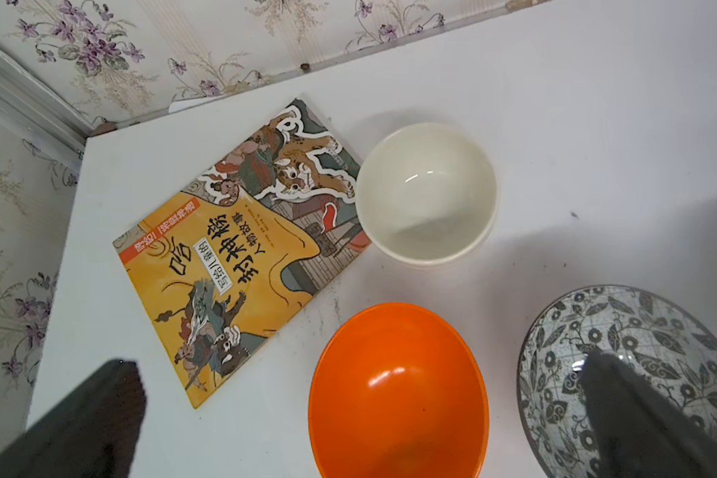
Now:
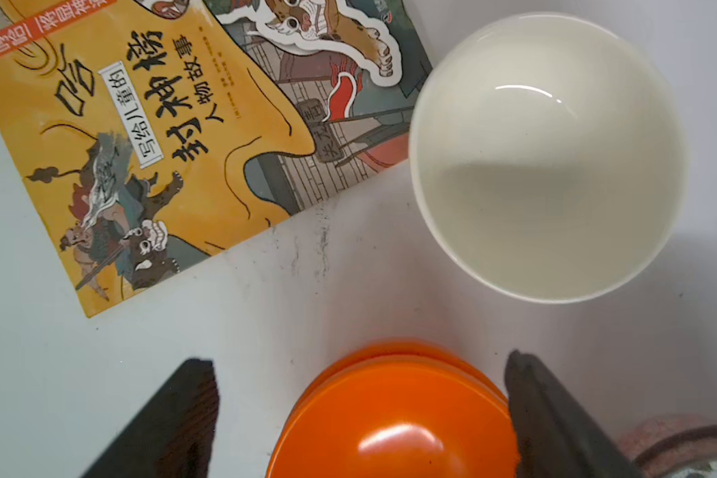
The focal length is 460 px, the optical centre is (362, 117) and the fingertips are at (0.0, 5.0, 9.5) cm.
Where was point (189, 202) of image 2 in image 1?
[251, 307]
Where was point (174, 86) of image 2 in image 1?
[235, 241]
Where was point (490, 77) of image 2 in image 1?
[398, 174]
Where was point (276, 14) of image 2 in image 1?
[286, 185]
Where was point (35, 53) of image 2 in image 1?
[158, 246]
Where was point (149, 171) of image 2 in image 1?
[225, 295]
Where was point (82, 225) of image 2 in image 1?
[187, 343]
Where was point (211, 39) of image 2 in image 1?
[252, 209]
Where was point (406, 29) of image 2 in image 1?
[356, 169]
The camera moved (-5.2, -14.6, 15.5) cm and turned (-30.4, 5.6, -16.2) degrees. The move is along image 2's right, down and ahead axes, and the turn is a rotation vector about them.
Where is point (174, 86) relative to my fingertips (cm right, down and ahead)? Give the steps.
Match in image 1: (235, 241)
Lens distortion: small, but non-square pixels can throw off triangulation
Depth ≈ 25.7 cm
Right of the camera = (x - centre x) × depth / focal length = (174 - 362) × 25.7 / 460 = -10.5 cm
Down from the camera = (y - centre y) × depth / focal length = (86 - 117) × 25.7 / 460 = -1.7 cm
From the fingertips = (right, down, depth) - fingertips = (-10.5, -1.7, 25.7) - (0.0, 5.0, 9.5) = (-10.5, -6.7, 16.2) cm
Between the fingers? no
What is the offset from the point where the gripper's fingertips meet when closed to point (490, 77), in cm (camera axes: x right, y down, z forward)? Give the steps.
Match in image 1: (398, 174)
Lens distortion: small
With the camera's turn undone = (398, 174) rotated by (30.4, -5.6, 16.2) degrees = (372, -76)
Shift in y = -76 - 77 = -153 px
Pixels from centre = -76 - 117 = -193 px
Depth = (focal length × move down - pixels from centre × move ahead) / shift = (460 × (-14.6) - (-193) × 15.5) / (-153) = (-6716 - (-2991.5)) / (-153) = -3724.5 / (-153) = 24.3 cm
Right of the camera = (x - centre x) × depth / focal length = (490 - 362) × 24.3 / 460 = 6.8 cm
Down from the camera = (y - centre y) × depth / focal length = (77 - 117) × 24.3 / 460 = -2.1 cm
From the fingertips = (right, down, depth) - fingertips = (6.8, -2.1, 24.3) - (0.0, 5.0, 9.5) = (6.8, -7.1, 14.8) cm
Between the fingers? no
